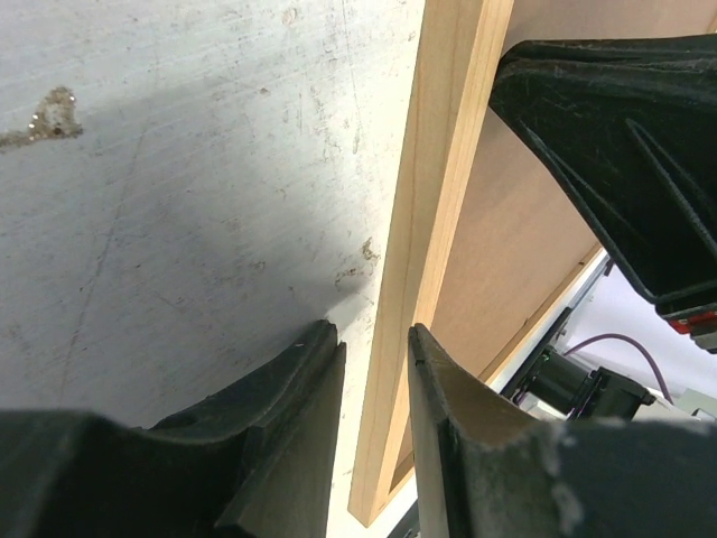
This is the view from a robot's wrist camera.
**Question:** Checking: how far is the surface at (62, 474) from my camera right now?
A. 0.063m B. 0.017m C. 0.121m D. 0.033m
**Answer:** D.

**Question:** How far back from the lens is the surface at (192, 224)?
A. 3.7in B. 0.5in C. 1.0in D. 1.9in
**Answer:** A.

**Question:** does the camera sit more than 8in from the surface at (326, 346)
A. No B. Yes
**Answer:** A.

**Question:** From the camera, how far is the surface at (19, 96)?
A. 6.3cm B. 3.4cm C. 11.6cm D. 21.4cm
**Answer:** A.

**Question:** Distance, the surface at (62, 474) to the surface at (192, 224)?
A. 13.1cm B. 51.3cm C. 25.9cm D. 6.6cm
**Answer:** D.

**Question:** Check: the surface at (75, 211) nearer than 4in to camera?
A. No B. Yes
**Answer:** B.

